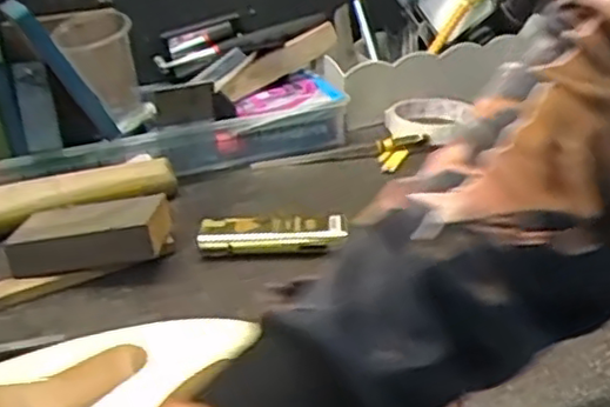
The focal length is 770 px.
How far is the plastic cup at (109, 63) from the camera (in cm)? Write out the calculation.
Opposite edges: (76, 13), (153, 117)
True size ≈ 11.6 cm
Apparent size = √((153 - 76)² + (117 - 13)²) = 129 px
Distance = focal length · true size / apparent size = 770 · 11.6 / 129 = 69.2 cm
